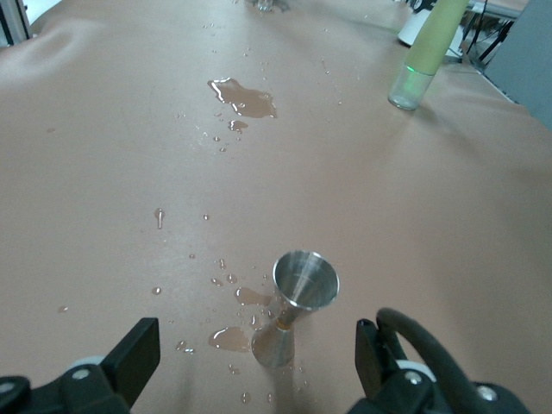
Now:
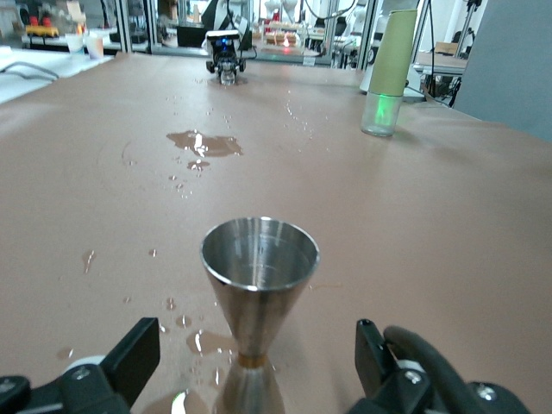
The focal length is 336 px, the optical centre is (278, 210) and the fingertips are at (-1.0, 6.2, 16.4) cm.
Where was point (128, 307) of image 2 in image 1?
[193, 262]
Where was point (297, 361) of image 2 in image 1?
[307, 326]
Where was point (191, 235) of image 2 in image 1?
[235, 204]
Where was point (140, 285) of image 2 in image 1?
[200, 245]
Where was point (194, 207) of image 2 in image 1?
[236, 174]
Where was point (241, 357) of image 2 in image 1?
[278, 321]
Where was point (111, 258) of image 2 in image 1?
[177, 217]
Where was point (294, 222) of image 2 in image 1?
[315, 202]
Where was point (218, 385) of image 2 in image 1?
[254, 325]
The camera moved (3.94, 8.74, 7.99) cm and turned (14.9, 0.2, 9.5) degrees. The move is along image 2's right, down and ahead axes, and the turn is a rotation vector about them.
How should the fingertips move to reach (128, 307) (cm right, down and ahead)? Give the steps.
In image 1: (193, 262)
Lens distortion: small
With the camera's turn undone = (193, 262) rotated by (-14.9, -0.2, -9.5) degrees = (203, 372)
Shift in x = 203 - 128 = 75 px
Pixels from centre = 203 - 278 = -75 px
Depth = (focal length * move right - pixels from centre * move ahead) / shift = (336 * 3.94 - (-75) * 7.99) / 75 = (1323.84 - (-599.25)) / 75 = 1923.09 / 75 = 25.6 cm
Right of the camera = (x - centre x) * depth / focal length = (128 - 278) * 25.6 / 336 = -11.4 cm
Down from the camera = (y - centre y) * depth / focal length = (307 - 210) * 25.6 / 336 = 7.4 cm
From the fingertips = (right, down, depth) - fingertips = (-11.4, 7.4, 25.6) - (-1.0, 6.2, 16.4) = (-10.4, 1.2, 9.2) cm
Between the fingers? no
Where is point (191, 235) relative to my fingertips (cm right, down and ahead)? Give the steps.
In image 1: (235, 204)
Lens distortion: small
With the camera's turn undone = (235, 204) rotated by (-14.9, -0.2, -9.5) degrees = (239, 300)
Shift in y = 300 - 235 = 65 px
Pixels from centre = 300 - 210 = 90 px
Depth = (focal length * move down - pixels from centre * move ahead) / shift = (336 * 8.74 - 90 * 7.99) / 65 = (2936.64 - 719.1) / 65 = 2217.54 / 65 = 34.1 cm
Right of the camera: about -9.0 cm
Down from the camera: about 2.6 cm
From the fingertips = (right, down, depth) - fingertips = (-9.0, 2.6, 34.1) - (-1.0, 6.2, 16.4) = (-8.0, -3.6, 17.7) cm
Between the fingers? no
